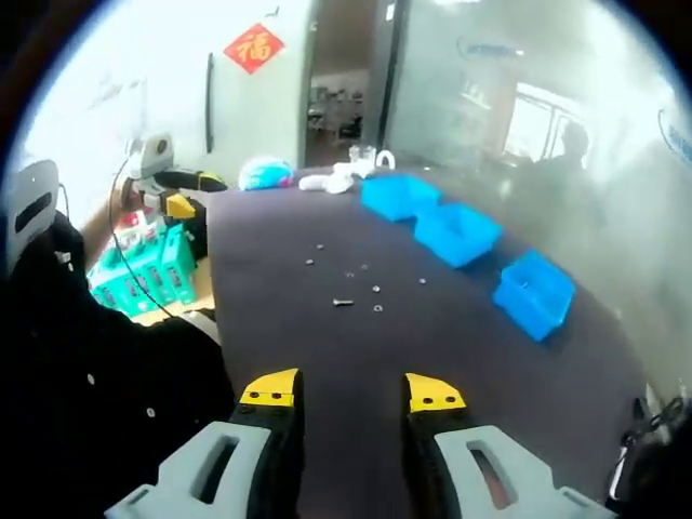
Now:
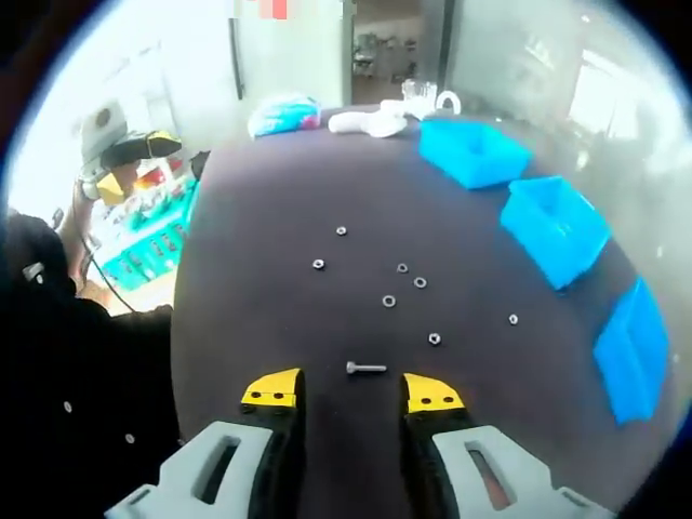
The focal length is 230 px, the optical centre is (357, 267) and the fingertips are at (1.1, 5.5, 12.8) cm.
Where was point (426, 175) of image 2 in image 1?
[368, 217]
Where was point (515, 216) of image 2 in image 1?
[423, 232]
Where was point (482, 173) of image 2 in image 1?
[403, 209]
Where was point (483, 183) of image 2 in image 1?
[404, 216]
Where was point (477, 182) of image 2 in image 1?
[400, 215]
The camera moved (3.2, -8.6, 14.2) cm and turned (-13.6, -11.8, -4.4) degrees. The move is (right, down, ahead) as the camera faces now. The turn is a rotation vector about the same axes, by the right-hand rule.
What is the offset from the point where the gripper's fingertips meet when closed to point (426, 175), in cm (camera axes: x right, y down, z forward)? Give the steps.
Match in image 1: (368, 217)
Lens distortion: too large to triangulate
Depth ≈ 27.2 cm
Right of the camera ≈ 8.9 cm
Down from the camera ≈ -11.9 cm
Offset = (right, down, depth) - fingertips = (8.9, -11.9, 27.2) - (1.1, 5.5, 12.8) = (7.8, -17.4, 14.4) cm
Between the fingers? no
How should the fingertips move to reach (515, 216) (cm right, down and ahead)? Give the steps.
Match in image 1: (423, 232)
Lens distortion: too large to triangulate
Depth ≈ 20.2 cm
Right of the camera ≈ 17.0 cm
Down from the camera ≈ -5.4 cm
Offset = (right, down, depth) - fingertips = (17.0, -5.4, 20.2) - (1.1, 5.5, 12.8) = (15.9, -10.9, 7.4) cm
Between the fingers? no
